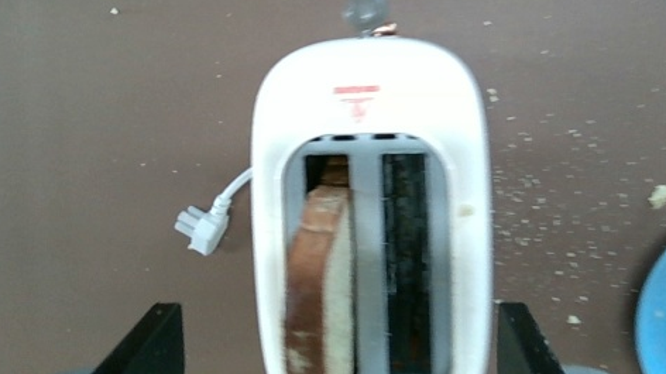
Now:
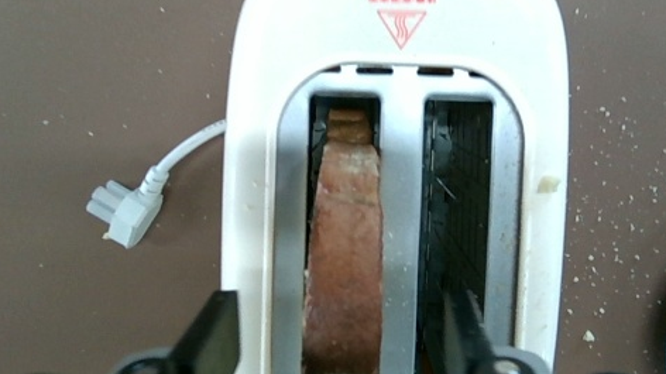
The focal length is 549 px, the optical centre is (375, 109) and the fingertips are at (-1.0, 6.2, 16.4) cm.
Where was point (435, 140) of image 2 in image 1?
[397, 180]
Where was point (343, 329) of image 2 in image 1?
[301, 307]
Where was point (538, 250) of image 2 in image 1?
[463, 256]
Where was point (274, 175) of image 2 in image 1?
[282, 210]
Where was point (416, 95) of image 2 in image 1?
[374, 152]
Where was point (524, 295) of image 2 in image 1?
[454, 287]
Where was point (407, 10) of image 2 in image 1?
[360, 98]
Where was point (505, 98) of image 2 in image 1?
[433, 151]
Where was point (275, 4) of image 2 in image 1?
[275, 99]
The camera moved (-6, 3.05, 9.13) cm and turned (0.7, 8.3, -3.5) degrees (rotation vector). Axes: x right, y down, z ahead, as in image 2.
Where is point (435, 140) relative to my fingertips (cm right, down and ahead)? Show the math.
Same point in image 1: (397, 180)
Lens distortion: small
Corrected for the turn = (397, 180) rotated by (-0.7, -8.3, 3.5) degrees = (313, 186)
Shift in x = 313 − 435 = -122 px
Pixels from centre = 313 − 375 = -62 px
Depth = (focal length × move right − pixels from centre × move ahead) ÷ shift = (549 × (-6) − (-62) × 9.13) ÷ (-122) = (-3294 − (-566.06)) ÷ (-122) = -2727.94 ÷ (-122) = 22.4 cm
Right of the camera = (x − centre x) × depth ÷ focal length = (435 − 375) × 22.4 ÷ 549 = 2.4 cm
Down from the camera = (y − centre y) × depth ÷ focal length = (140 − 109) × 22.4 ÷ 549 = 1.3 cm
Offset = (right, down, depth) − fingertips = (2.4, 1.3, 22.4) − (-1.0, 6.2, 16.4) = (3.4, -4.9, 6.0) cm
Would closing now pinch that exact spot? no
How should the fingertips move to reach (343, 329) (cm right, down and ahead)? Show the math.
Same point in image 1: (301, 307)
Lens distortion: small
Corrected for the turn = (301, 307) rotated by (-0.7, -8.3, 3.5) degrees = (205, 314)
Shift in x = 205 − 343 = -138 px
Pixels from centre = 205 − 375 = -170 px
Depth = (focal length × move right − pixels from centre × move ahead) ÷ shift = (549 × (-6) − (-170) × 9.13) ÷ (-138) = (-3294 − (-1552.1)) ÷ (-138) = -1741.9 ÷ (-138) = 12.6 cm
Right of the camera = (x − centre x) × depth ÷ focal length = (343 − 375) × 12.6 ÷ 549 = -0.7 cm
Down from the camera = (y − centre y) × depth ÷ focal length = (329 − 109) × 12.6 ÷ 549 = 5.0 cm
Offset = (right, down, depth) − fingertips = (-0.7, 5.0, 12.6) − (-1.0, 6.2, 16.4) = (0.3, -1.2, -3.8) cm
Would closing now pinch that exact spot? maybe
